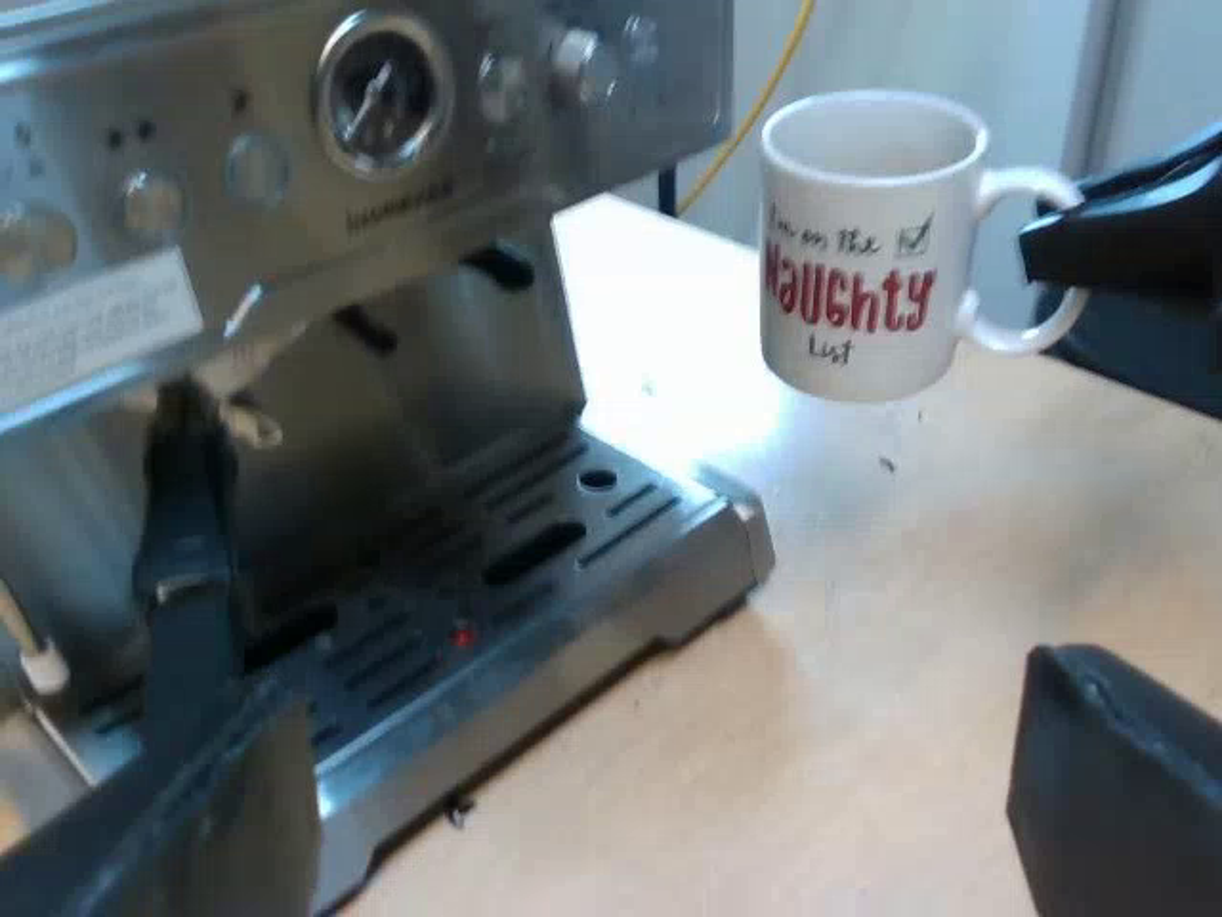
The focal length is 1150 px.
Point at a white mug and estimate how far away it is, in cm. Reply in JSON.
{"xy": [881, 190], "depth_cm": 39.1}
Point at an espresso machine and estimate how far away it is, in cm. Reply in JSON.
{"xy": [277, 209], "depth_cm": 31.6}
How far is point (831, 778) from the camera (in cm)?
47.8
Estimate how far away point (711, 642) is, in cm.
54.0
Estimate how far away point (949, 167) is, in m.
0.435
